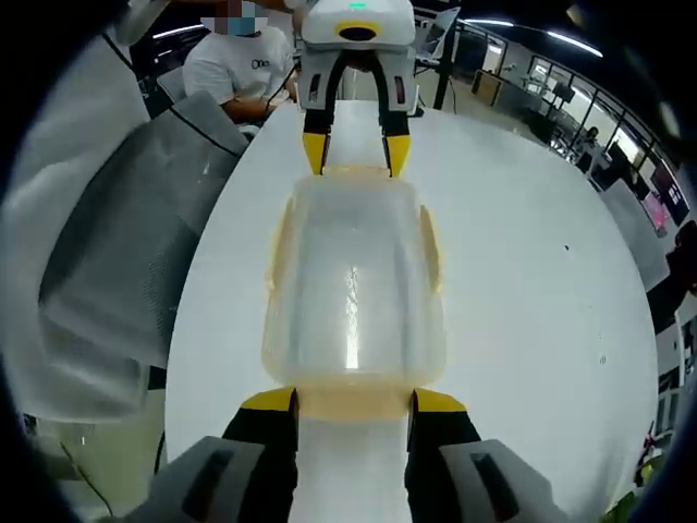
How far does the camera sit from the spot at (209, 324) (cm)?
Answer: 21
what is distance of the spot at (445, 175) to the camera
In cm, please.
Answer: 33
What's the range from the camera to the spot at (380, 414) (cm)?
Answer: 11
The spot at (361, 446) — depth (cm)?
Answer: 16
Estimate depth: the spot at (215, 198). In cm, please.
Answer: 33
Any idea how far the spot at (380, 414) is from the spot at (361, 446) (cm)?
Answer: 9
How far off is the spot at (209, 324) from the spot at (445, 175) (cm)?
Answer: 39
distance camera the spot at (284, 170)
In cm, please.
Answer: 32
